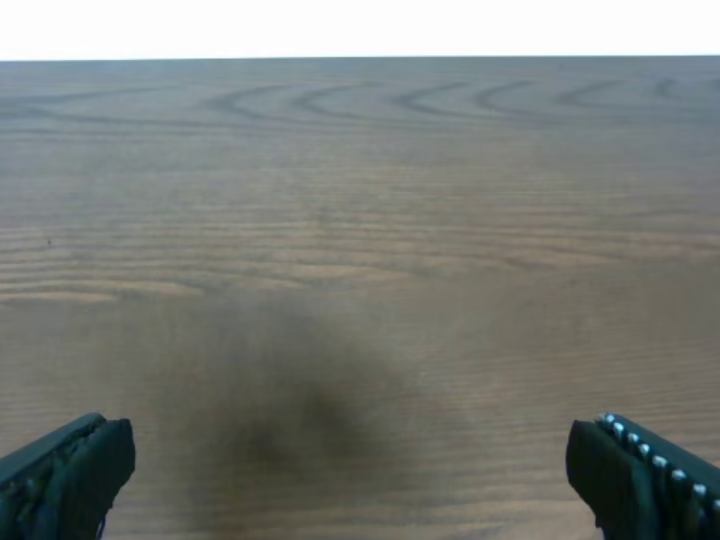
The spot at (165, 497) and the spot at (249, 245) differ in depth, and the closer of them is the spot at (165, 497).
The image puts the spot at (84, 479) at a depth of 77 millimeters.
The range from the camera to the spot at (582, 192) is 466 millimeters.
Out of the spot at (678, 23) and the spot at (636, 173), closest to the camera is the spot at (636, 173).
